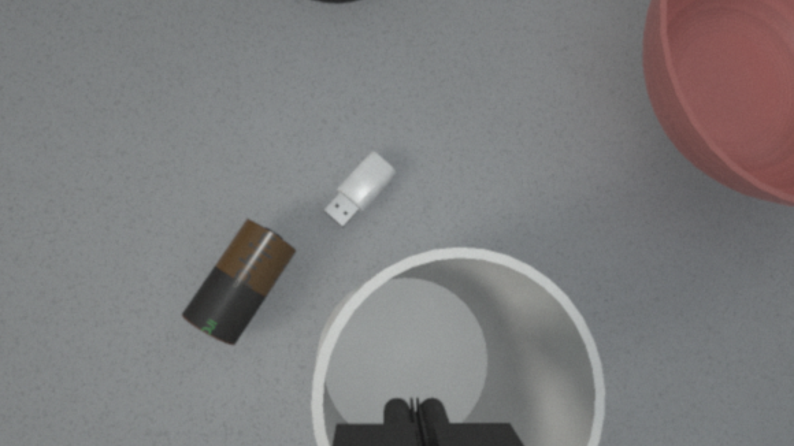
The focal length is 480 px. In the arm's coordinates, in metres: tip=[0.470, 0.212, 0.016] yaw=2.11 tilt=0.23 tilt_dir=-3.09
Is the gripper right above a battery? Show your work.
Battery: pixel (238, 282)
Where the gripper would land: (377, 381)
Offset right in the picture ≈ -0.060 m
Offset up in the picture ≈ 0.045 m
Picture right, in the arm's axes = (cos(yaw), sin(yaw)) = (cos(2.11), sin(2.11)) = (-0.513, 0.858)
Picture up, in the arm's axes = (-sin(yaw), cos(yaw)) = (-0.858, -0.513)
Move = offset right × picture right + offset up × picture up = -0.060 × (-0.513, 0.858) + 0.045 × (-0.858, -0.513) = (-0.008, -0.075) m
Target = tip + move = (0.470, 0.212) + (-0.008, -0.075) = (0.462, 0.137) m
Distance to move = √((-0.008)² + (-0.075)²) = 0.075 m
Lined up (within 0.02 m)? 0.075 ≥ 0.02, so no
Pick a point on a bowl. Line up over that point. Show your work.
Bowl: pixel (775, 51)
Where the gripper would land: (377, 381)
Offset right in the picture ≈ 0.224 m
Offset up in the picture ≈ 0.177 m
Picture right, in the arm's axes = (cos(yaw), sin(yaw)) = (cos(2.11), sin(2.11)) = (-0.513, 0.858)
Picture up, in the arm's axes = (-sin(yaw), cos(yaw)) = (-0.858, -0.513)
Move = offset right × picture right + offset up × picture up = 0.224 × (-0.513, 0.858) + 0.177 × (-0.858, -0.513) = (-0.267, 0.101) m
Target = tip + move = (0.470, 0.212) + (-0.267, 0.101) = (0.203, 0.313) m
Distance to move = √((-0.267)² + 0.101²) = 0.285 m
Already lined up (within 0.02 m)? 0.285 ≥ 0.02, so no
